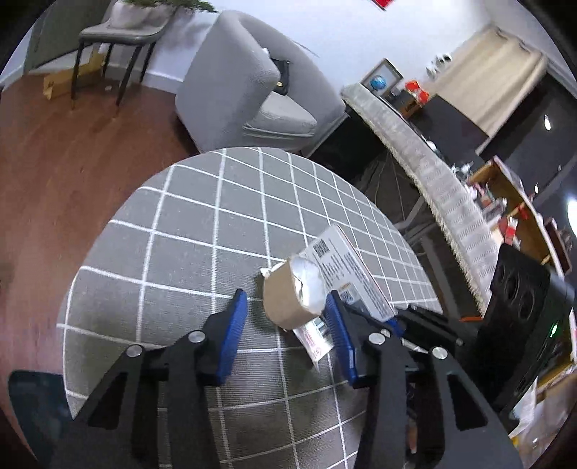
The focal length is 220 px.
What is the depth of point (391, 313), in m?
0.130
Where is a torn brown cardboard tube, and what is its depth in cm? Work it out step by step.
Position in the image: (283, 308)
Opposite edges: (269, 274), (300, 325)
Apparent size = sqrt((300 - 269)^2 + (325 - 274)^2) = 60 px
Real size: about 3.5 cm
Depth = focal length * real size / apparent size = 220 * 3.5 / 60 = 12.8 cm
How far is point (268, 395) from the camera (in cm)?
10.2
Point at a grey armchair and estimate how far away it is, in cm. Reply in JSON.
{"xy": [227, 103], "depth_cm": 63.7}
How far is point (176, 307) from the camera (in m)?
0.101
